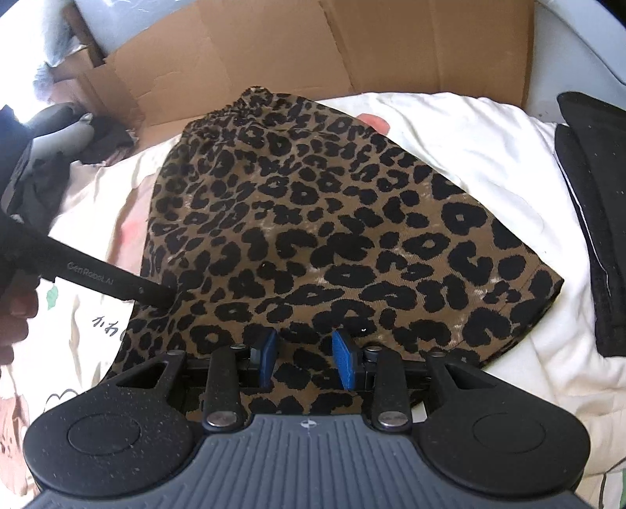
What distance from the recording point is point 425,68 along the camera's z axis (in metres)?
0.29

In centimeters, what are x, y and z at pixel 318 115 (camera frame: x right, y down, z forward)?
(0.9, -16.5, 29.1)

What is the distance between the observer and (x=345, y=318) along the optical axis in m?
0.17

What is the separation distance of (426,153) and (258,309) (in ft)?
0.67

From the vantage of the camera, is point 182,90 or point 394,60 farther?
point 182,90

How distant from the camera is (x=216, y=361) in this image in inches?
3.21

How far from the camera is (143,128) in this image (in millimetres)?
583

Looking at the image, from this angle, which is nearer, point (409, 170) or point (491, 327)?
point (491, 327)

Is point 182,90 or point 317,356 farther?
point 182,90

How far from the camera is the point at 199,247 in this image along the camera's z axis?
0.23m

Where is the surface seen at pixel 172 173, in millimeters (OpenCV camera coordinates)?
(-163, -106, 300)

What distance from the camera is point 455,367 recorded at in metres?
0.07

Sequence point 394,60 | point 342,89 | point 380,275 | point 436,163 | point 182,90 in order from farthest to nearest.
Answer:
point 182,90 > point 342,89 > point 394,60 > point 436,163 > point 380,275

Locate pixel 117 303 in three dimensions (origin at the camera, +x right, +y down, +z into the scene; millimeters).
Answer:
(-207, 44, 255)

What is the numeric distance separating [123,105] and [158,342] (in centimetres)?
67.6

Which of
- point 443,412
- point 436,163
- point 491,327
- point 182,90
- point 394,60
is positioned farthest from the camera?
point 182,90

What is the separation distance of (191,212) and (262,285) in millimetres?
136

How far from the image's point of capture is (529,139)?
21.6 centimetres

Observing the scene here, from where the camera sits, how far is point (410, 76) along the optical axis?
306 mm

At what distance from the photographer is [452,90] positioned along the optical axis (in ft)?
0.97

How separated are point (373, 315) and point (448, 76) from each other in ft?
1.08

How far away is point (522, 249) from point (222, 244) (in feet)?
0.72

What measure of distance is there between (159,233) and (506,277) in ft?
0.96
